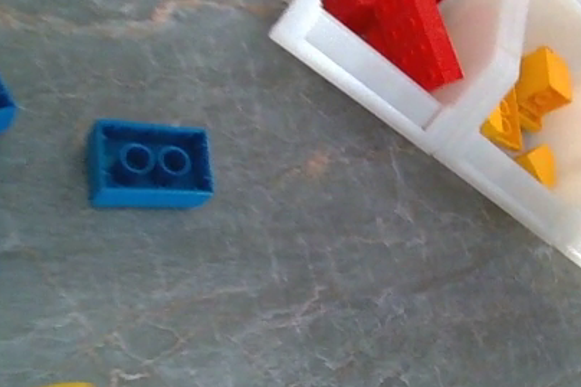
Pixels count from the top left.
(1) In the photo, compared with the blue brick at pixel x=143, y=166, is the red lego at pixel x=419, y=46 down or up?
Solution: up
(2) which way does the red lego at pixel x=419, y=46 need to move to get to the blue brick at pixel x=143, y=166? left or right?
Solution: left
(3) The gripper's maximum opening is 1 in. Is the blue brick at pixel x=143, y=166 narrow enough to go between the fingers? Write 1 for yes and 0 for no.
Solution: 0
